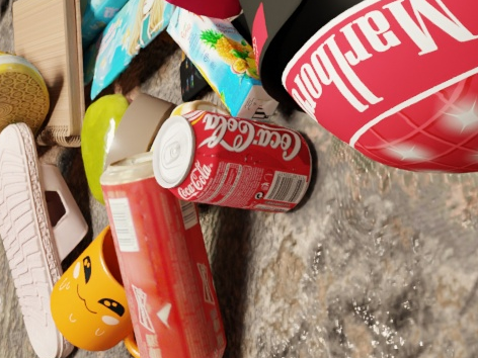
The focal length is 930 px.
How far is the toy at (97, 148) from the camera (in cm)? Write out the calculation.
Edge pixels: (120, 94), (93, 199)
Real span ≈ 10.3 cm
Span in pixels = √((120 − 93)² + (199 − 94)²) = 108 px
Depth = focal length × real span ÷ span in pixels = 930 × 10.3 ÷ 108 = 88.7 cm
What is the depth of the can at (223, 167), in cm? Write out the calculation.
Edge pixels: (151, 150), (313, 172)
Real span ≈ 11.7 cm
Span in pixels = √((313 − 151)² + (172 − 150)²) = 163 px
Depth = focal length × real span ÷ span in pixels = 930 × 11.7 ÷ 163 = 66.8 cm
